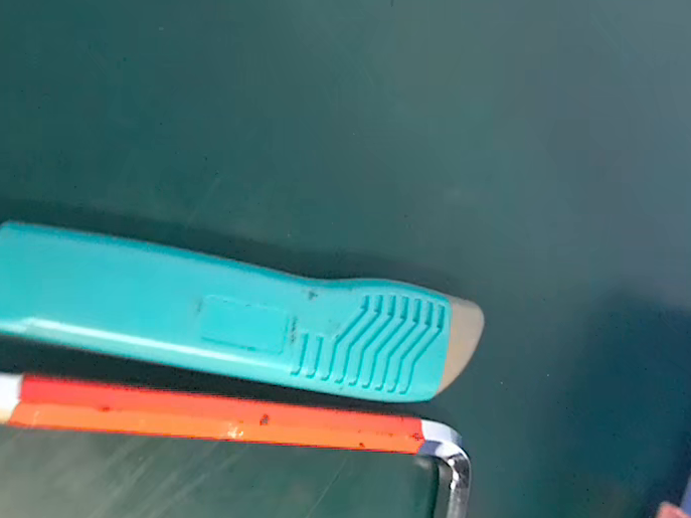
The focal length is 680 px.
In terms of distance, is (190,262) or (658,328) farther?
(658,328)

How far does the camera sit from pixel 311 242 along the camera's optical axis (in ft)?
0.669

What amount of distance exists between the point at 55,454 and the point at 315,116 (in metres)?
0.110

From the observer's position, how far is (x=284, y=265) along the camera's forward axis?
0.199 meters

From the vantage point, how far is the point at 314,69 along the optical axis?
0.199 m

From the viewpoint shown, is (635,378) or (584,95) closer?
(584,95)

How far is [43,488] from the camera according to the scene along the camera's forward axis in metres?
0.165

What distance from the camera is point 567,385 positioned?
0.278 metres

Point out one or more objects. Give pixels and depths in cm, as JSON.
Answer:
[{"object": "orange hex key", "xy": [213, 412], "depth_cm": 18.4}, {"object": "teal utility knife", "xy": [218, 316], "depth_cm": 18.0}]

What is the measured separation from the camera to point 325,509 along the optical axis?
216 mm

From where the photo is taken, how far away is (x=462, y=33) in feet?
0.761

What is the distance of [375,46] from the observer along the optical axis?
0.211 meters

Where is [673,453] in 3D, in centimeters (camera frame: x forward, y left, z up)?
(32.4, -14.4, -7.9)

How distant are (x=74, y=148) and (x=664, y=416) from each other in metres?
0.274

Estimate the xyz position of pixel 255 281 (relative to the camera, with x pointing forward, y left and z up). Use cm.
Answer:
(18.6, 2.5, -0.5)

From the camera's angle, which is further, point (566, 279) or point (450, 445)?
point (566, 279)

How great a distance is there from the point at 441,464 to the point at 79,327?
13.3cm

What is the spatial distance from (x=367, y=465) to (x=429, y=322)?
1.86 inches
